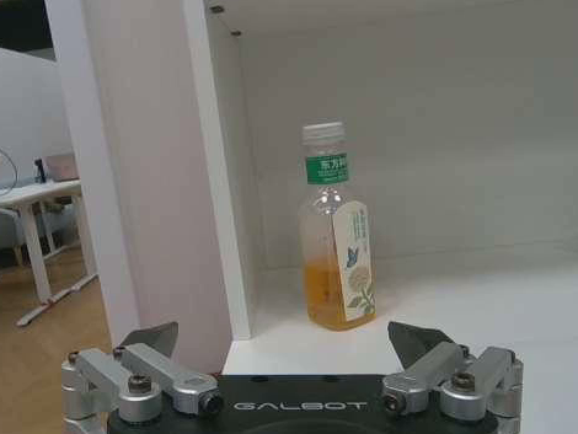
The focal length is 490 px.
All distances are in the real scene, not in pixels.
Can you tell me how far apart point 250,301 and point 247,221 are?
0.097 metres

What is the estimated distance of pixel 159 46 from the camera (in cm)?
67.2

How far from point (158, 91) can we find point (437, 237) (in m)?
0.452

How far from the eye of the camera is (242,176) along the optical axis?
0.569 meters

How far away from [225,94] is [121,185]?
30.0cm

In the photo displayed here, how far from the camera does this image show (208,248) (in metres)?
0.728

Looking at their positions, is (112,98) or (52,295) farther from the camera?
(52,295)

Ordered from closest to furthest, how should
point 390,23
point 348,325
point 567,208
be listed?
point 348,325 < point 390,23 < point 567,208

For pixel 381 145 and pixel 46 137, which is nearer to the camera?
pixel 381 145

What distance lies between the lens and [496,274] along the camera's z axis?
1.973ft

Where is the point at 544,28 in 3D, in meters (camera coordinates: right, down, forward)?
(0.331, -0.245, 0.649)

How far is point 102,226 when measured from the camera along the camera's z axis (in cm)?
72.0

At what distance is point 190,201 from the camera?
0.715 meters

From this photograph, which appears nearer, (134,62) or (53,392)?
(134,62)

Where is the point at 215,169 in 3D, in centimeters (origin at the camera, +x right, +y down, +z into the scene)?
(-6.9, -4.5, 45.4)

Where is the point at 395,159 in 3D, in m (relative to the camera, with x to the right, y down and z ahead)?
(0.148, -0.081, 0.688)

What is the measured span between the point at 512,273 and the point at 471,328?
6.66 inches

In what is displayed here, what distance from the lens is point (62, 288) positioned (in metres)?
3.308

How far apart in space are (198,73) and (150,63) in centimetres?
28.0

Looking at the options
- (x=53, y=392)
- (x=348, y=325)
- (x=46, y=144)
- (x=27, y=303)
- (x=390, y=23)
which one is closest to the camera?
(x=348, y=325)

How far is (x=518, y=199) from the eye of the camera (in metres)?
0.693

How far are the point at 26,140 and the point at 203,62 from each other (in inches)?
212.56

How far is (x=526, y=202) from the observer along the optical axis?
694mm
